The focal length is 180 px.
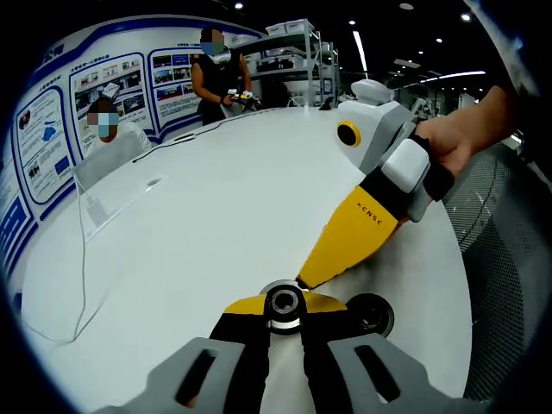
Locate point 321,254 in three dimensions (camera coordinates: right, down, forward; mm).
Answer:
(24, 26, 107)

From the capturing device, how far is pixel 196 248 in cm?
19.3

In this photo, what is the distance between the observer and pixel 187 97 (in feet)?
6.035

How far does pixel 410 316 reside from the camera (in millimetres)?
107

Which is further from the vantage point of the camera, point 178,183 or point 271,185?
point 178,183

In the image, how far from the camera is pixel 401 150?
0.087 m

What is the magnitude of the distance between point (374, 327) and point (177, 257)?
207 mm

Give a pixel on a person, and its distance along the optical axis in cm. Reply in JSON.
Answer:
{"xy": [216, 82], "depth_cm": 110.8}

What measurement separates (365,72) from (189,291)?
22.305ft

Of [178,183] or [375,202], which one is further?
[178,183]

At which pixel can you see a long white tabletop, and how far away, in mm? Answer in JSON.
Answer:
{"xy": [216, 191], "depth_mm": 297}

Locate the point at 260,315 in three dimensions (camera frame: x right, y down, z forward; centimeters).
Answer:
(-1.0, 5.2, 8.0)

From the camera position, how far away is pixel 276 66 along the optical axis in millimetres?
1874

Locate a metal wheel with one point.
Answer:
(285, 307)

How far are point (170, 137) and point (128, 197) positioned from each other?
206.3cm

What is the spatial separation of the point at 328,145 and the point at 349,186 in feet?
0.739

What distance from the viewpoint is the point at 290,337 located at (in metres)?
0.113

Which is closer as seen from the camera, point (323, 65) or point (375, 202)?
point (375, 202)

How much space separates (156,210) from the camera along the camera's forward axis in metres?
0.269

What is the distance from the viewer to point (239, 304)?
89mm
